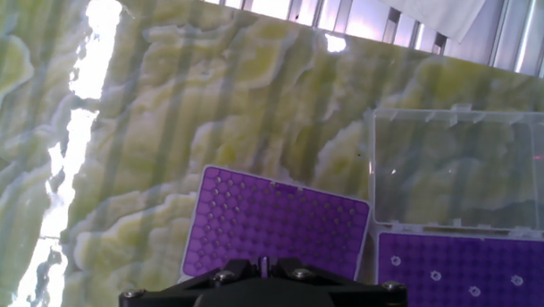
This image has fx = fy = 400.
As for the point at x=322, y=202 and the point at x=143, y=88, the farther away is the point at x=143, y=88.
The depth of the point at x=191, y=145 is 13.2 inches.
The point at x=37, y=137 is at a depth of 13.6 inches.
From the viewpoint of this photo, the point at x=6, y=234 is 13.7 inches away.
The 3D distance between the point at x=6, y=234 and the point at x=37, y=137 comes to 3.4 inches.
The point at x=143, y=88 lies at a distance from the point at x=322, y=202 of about 7.0 inches.
